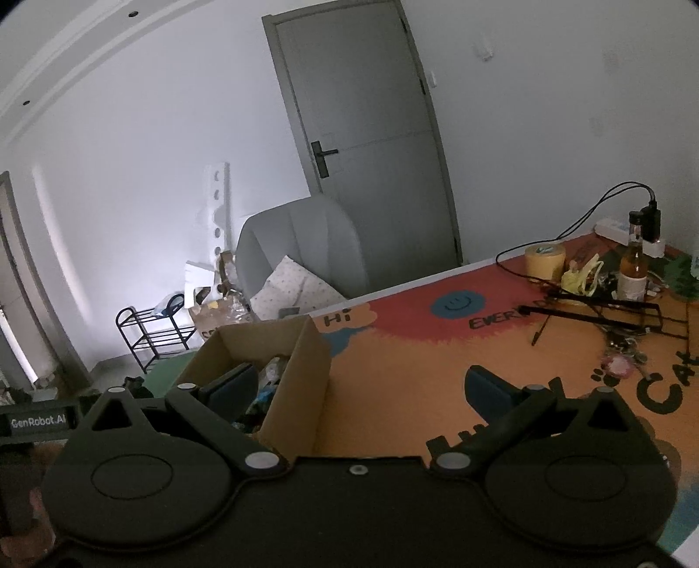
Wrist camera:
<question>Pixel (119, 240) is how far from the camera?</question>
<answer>1.89 m from the camera.</answer>
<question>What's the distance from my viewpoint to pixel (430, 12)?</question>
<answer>Approximately 1.25 m.</answer>
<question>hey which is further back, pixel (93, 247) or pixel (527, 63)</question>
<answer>Probably pixel (93, 247).</answer>
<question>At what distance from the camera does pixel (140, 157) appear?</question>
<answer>1.72 m from the camera.</answer>
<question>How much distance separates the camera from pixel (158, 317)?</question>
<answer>It's 1.83 m away.</answer>
